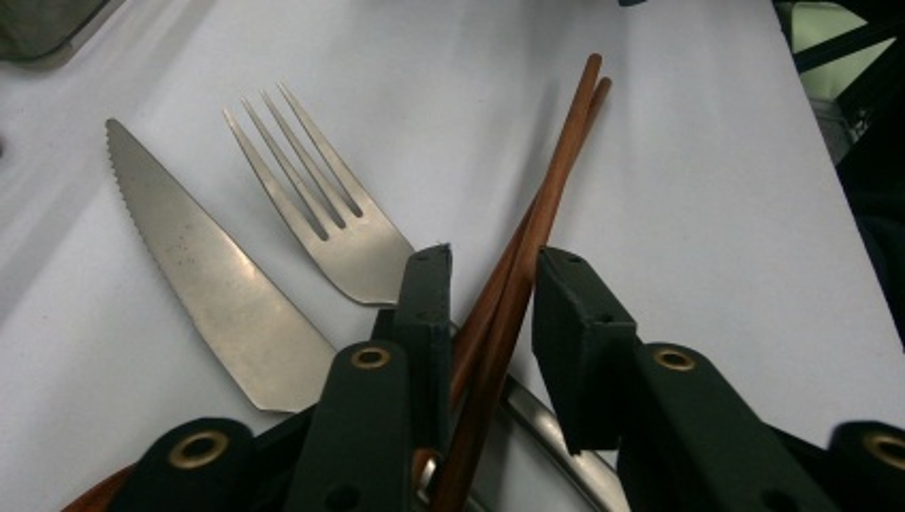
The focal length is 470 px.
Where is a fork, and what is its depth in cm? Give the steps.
Position in the image: (359, 250)
Endpoints: (287, 223), (351, 173)
Span in pixels = √((351 − 287)² + (223 − 173)²) = 81 px
True span ≈ 2.2 cm
Distance = focal length × true span ÷ span in pixels = 470 × 2.2 ÷ 81 = 12.8 cm
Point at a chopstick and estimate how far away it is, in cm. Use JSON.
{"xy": [487, 333], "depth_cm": 9.7}
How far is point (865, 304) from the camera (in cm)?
13.4
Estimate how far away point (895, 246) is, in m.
0.230
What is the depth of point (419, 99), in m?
0.158
